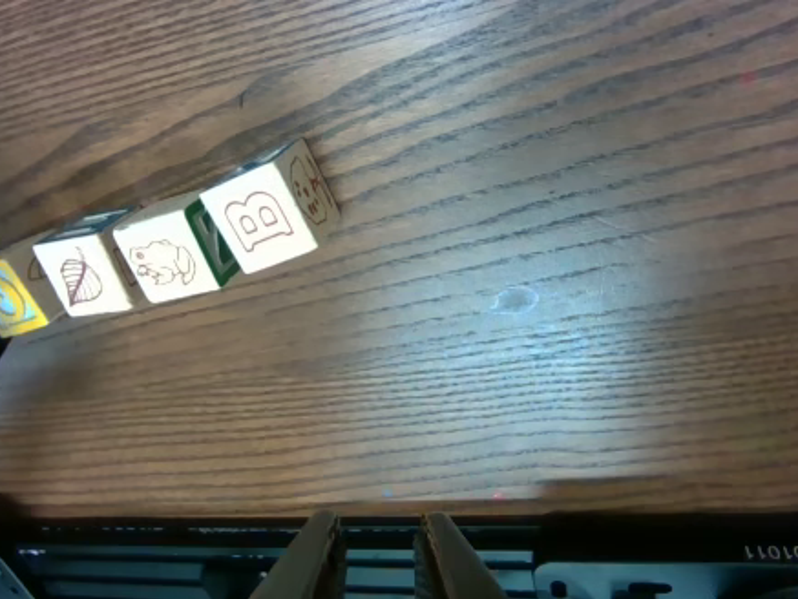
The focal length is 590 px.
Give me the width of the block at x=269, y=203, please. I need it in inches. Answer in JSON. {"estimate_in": 1.5}
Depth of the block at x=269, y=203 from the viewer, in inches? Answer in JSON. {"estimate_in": 7.2}
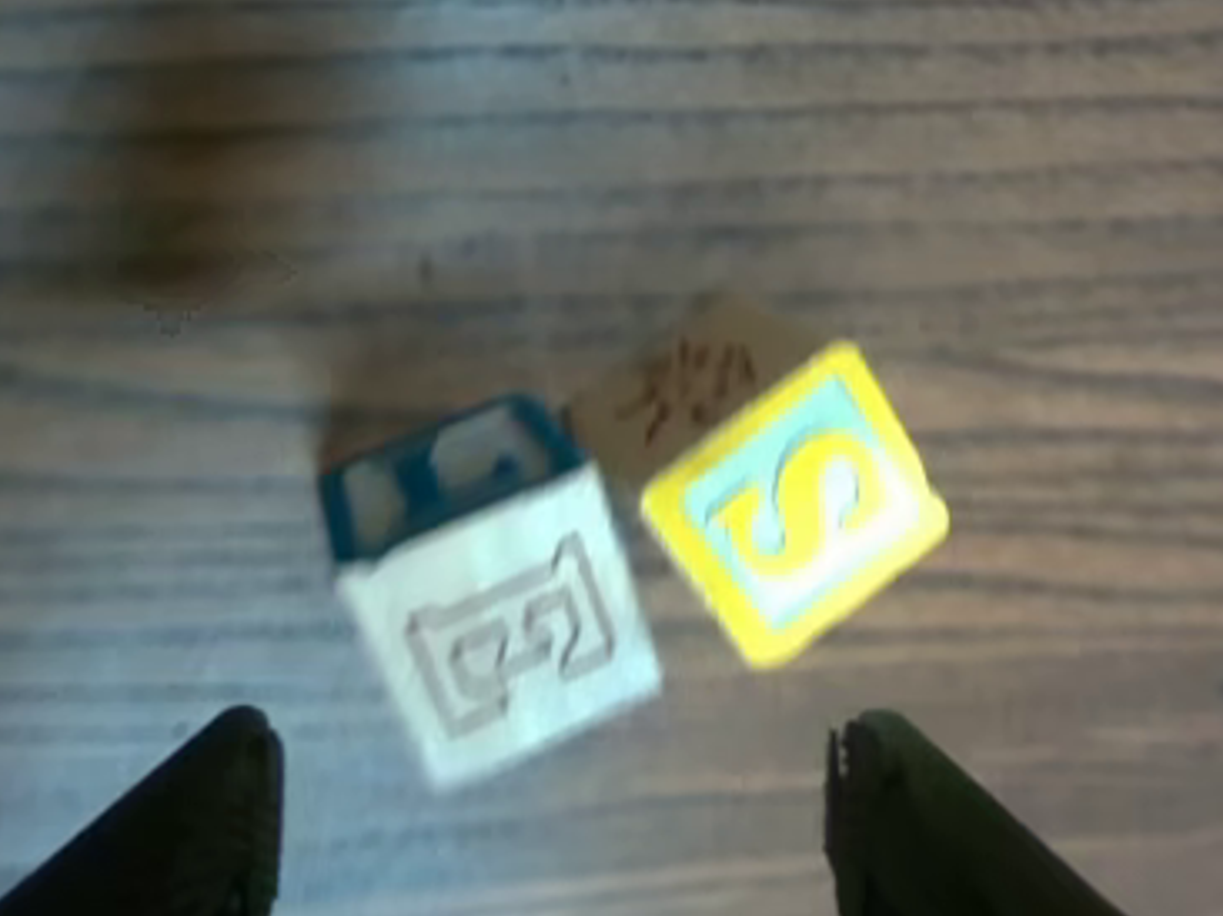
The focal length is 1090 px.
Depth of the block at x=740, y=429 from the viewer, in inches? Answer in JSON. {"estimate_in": 4.7}
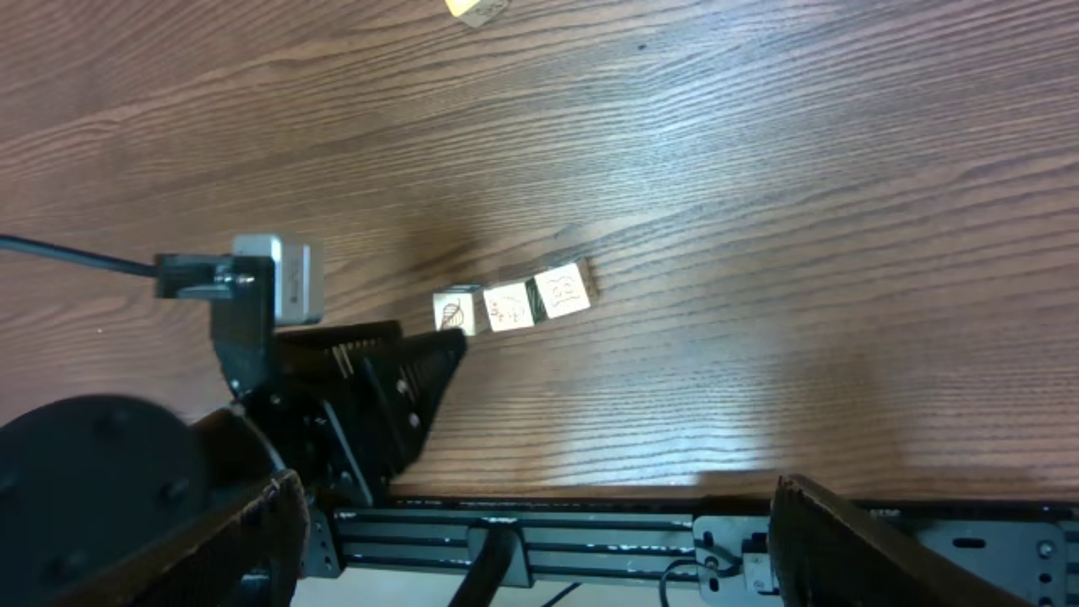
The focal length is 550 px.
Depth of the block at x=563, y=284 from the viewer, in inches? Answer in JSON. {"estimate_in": 13.9}
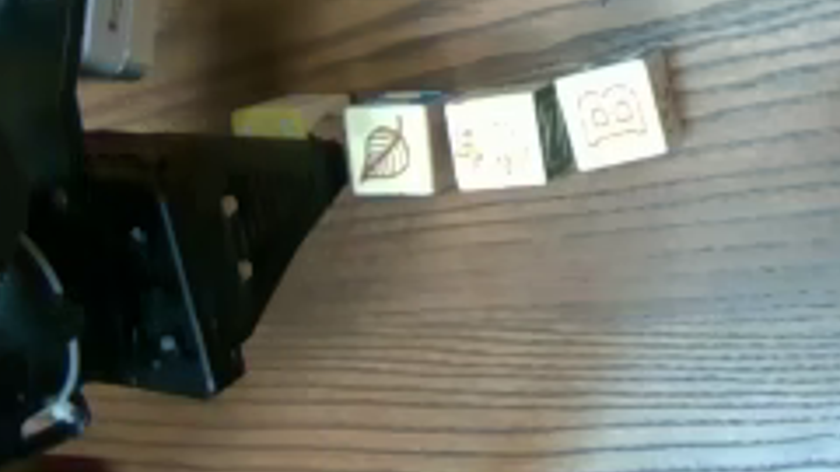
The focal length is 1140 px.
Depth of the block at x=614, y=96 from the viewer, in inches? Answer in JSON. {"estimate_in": 13.8}
